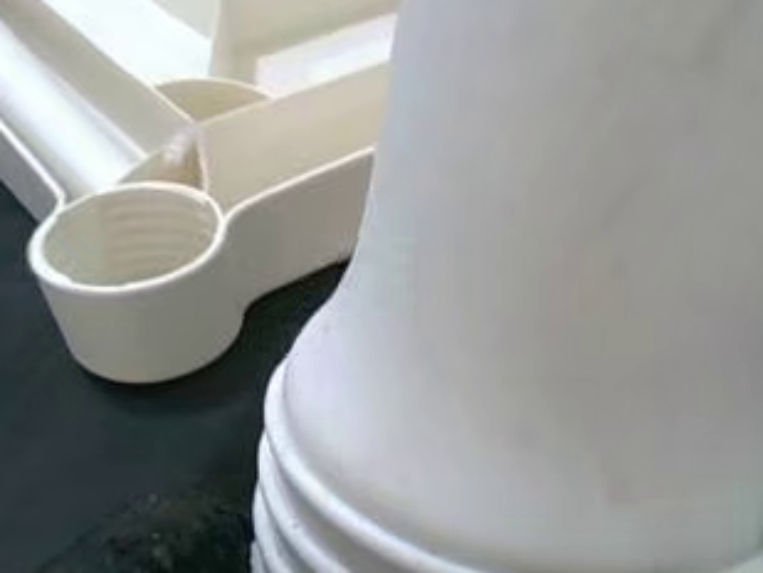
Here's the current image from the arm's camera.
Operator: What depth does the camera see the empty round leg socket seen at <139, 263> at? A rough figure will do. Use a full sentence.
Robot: The empty round leg socket seen at <139, 263> has a depth from the camera of 304 mm.
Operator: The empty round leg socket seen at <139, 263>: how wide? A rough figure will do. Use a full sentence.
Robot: The empty round leg socket seen at <139, 263> is roughly 53 mm across.
